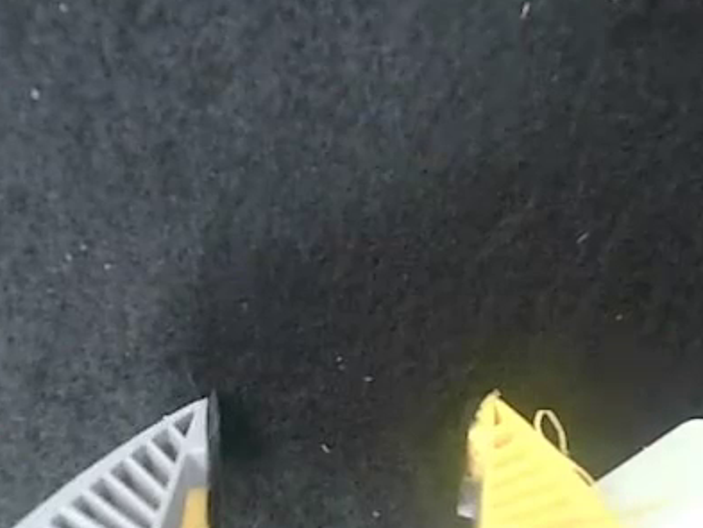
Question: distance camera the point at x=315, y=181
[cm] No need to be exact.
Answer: The camera is separated from the point at x=315, y=181 by 11 cm.

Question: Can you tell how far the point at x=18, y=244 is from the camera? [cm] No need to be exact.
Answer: In this image, the depth of the point at x=18, y=244 is roughly 11 cm.

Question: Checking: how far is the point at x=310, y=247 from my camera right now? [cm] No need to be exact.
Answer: From where the picture was taken, the point at x=310, y=247 is about 12 cm away.

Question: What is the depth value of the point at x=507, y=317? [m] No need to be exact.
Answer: From where the picture was taken, the point at x=507, y=317 is about 0.12 m away.

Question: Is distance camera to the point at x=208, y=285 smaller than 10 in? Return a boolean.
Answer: True

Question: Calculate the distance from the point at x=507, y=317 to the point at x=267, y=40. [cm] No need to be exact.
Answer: The distance of the point at x=507, y=317 from the point at x=267, y=40 is about 5 cm.

